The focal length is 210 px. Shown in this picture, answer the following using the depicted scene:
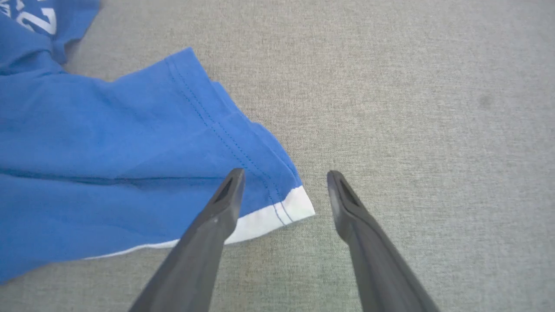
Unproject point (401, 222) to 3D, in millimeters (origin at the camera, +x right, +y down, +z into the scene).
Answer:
(76, 41, 129)

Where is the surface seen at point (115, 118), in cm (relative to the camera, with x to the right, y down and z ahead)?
(-10.1, -2.3, 13.2)

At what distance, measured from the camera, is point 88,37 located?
0.560ft

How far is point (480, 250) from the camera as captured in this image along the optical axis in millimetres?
126

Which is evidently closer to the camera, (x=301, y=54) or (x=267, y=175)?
(x=267, y=175)

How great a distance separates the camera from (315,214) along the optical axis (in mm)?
129

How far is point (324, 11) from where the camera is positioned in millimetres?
182

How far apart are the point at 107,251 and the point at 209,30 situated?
0.556 feet

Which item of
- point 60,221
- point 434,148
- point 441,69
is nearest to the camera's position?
point 60,221

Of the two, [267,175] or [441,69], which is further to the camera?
[441,69]

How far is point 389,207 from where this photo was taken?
0.131 metres

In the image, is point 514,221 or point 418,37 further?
point 418,37

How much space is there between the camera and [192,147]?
0.392 feet

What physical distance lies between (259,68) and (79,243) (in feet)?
0.507

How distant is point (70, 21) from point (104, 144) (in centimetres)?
13.8

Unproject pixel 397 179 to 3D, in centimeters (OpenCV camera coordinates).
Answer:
(7.7, 1.6, 13.6)

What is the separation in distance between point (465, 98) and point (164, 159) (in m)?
0.212

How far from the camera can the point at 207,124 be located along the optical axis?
0.131 meters

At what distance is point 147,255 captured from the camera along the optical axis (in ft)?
0.404

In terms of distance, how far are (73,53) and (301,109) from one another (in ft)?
0.622

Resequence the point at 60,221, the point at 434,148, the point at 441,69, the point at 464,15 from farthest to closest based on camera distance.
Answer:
the point at 464,15, the point at 441,69, the point at 434,148, the point at 60,221

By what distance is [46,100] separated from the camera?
0.123m

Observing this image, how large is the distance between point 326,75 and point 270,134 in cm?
7.0
